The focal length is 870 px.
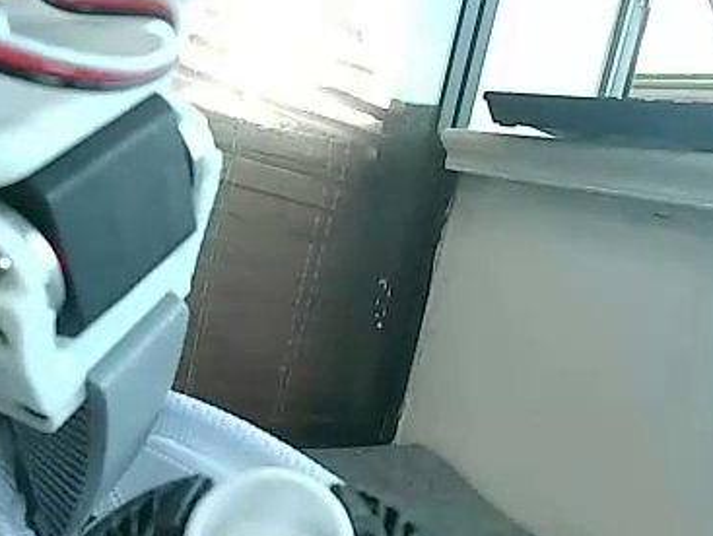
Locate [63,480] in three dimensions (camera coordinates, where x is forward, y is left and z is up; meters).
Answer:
(0.148, 0.051, -0.037)

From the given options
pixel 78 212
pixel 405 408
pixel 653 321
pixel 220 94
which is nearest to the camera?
pixel 78 212

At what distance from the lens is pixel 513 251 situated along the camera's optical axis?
2.204ft

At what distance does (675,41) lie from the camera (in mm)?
1202

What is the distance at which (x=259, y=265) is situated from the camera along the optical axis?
2.298ft

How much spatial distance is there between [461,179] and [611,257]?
0.17 meters

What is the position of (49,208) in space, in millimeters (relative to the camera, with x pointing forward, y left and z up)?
(111, 39, 8)

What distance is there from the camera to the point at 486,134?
671 millimetres

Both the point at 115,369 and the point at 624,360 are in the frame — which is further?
the point at 624,360

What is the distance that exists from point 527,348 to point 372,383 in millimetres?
161

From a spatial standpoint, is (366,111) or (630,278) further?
(366,111)

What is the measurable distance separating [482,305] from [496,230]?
2.35 inches

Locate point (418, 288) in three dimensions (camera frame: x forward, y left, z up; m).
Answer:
(0.752, -0.053, -0.018)

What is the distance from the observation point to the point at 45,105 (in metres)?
0.11

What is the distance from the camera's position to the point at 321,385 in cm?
74.1

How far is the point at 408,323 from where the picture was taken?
2.474 ft

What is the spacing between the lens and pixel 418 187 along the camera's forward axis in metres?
0.74

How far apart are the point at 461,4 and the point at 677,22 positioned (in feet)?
1.84

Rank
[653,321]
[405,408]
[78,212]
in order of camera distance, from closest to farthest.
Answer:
[78,212] → [653,321] → [405,408]

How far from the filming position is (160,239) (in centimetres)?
13.4

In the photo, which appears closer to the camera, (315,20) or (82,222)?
(82,222)

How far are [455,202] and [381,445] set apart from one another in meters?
0.21

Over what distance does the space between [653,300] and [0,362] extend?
19.70 inches
